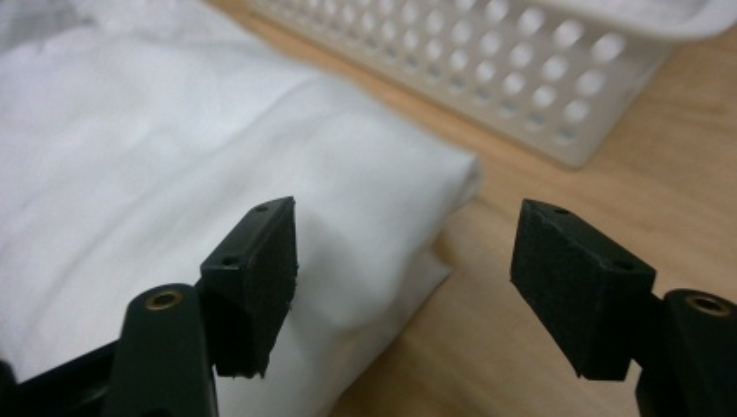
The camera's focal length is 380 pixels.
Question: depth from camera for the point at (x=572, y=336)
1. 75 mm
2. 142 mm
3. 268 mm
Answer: 1

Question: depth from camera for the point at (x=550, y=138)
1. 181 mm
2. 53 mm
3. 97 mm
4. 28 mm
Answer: 1

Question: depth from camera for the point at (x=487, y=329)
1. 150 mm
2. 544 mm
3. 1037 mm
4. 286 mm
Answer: 1

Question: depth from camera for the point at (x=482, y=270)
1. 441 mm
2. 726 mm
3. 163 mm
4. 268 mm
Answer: 3

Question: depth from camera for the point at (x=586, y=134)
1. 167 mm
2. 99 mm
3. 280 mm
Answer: 1

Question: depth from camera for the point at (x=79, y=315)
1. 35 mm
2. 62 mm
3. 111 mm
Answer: 3

